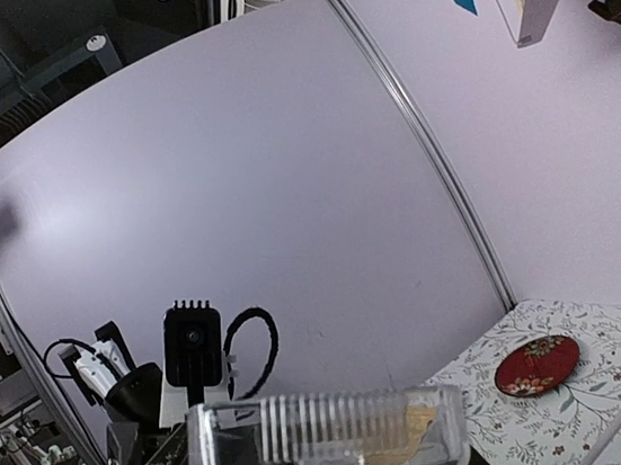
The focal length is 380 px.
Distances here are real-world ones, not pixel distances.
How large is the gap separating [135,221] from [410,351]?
662mm

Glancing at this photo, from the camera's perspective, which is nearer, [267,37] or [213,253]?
[213,253]

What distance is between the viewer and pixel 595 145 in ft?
1.556

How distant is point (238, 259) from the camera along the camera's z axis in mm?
770

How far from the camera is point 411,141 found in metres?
0.869

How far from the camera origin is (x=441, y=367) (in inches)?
32.78

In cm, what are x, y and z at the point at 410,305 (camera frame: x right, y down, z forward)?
(22.5, 16.3, 83.1)

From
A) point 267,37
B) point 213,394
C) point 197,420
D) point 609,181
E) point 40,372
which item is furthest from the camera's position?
point 267,37

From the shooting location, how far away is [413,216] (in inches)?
33.52

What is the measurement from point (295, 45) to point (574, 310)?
0.845 m

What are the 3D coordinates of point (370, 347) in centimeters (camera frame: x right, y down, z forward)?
(13.0, 25.0, 80.4)

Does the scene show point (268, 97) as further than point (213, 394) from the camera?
Yes

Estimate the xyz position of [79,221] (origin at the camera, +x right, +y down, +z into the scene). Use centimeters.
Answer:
(-48.7, -2.7, 71.1)

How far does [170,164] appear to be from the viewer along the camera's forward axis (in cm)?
75.9

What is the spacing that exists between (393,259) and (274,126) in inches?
15.35

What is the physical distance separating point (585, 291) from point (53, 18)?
322.6cm

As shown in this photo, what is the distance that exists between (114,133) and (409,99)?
673mm

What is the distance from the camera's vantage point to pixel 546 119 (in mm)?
542

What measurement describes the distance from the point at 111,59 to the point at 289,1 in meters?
2.227

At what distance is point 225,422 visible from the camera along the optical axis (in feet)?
0.203

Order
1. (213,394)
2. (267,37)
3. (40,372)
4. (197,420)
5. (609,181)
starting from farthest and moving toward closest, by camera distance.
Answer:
(267,37)
(40,372)
(609,181)
(213,394)
(197,420)

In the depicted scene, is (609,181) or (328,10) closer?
(609,181)

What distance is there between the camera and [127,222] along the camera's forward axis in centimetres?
73.3
